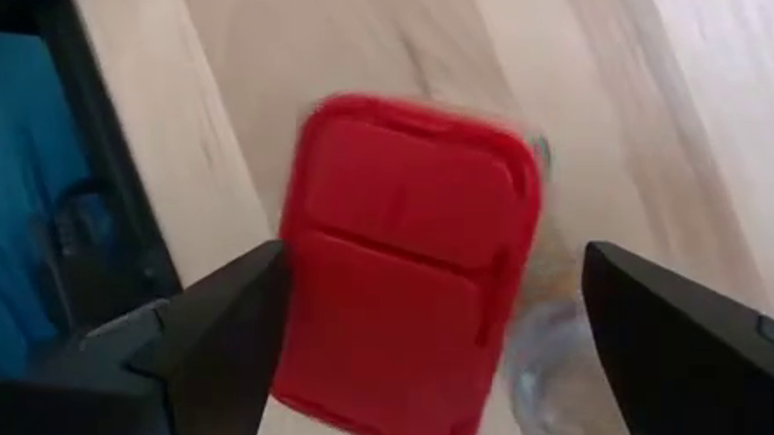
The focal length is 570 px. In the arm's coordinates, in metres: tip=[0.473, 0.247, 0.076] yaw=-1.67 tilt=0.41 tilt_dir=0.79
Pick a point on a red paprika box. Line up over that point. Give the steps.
Red paprika box: at (407, 267)
Going straight down, the gripper lands at: (438, 257)
Error right in the picture ≈ -0.004 m
Error up in the picture ≈ 0.000 m
Picture right, in the arm's axes = (cos(yaw), sin(yaw)) = (cos(-1.67), sin(-1.67)) = (-0.099, -0.995)
Picture up, in the arm's axes = (-sin(yaw), cos(yaw)) = (0.995, -0.099)
Move = error right · picture right + error up · picture up = -0.004 · (-0.099, -0.995) + 0.000 · (0.995, -0.099) = (0.000, 0.004) m
New position = tip + move = (0.473, 0.247) + (0.000, 0.004) = (0.473, 0.251) m
Distance to move = √(0.000² + 0.004²) = 0.004 m
Already lined up (within 0.02 m)? 0.004 < 0.02, so yes
